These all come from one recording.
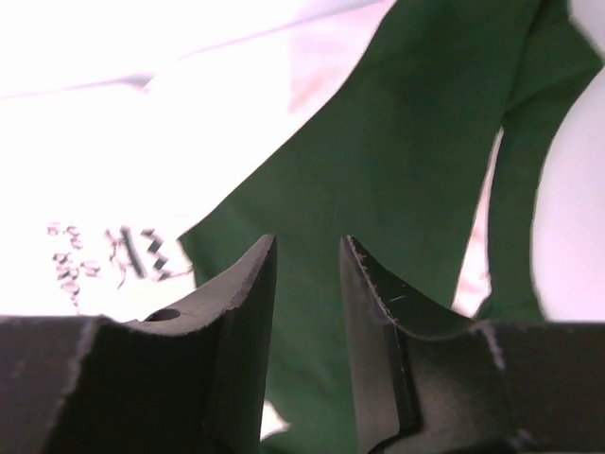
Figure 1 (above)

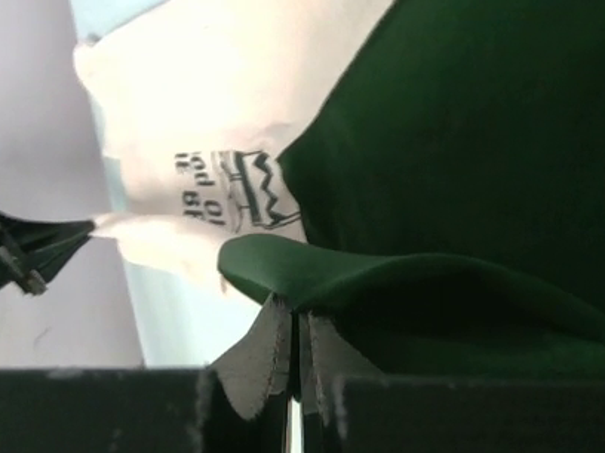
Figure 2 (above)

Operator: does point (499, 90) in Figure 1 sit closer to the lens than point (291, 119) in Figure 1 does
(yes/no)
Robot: Yes
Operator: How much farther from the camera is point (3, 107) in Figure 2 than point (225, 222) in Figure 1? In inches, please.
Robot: 16.3
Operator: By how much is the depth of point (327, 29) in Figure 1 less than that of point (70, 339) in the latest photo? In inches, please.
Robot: 24.3
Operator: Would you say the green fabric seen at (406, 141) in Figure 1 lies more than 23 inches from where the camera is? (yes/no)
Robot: No
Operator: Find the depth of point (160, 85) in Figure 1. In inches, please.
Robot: 11.9
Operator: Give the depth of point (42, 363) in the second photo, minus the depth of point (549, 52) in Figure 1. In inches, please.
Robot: 25.4
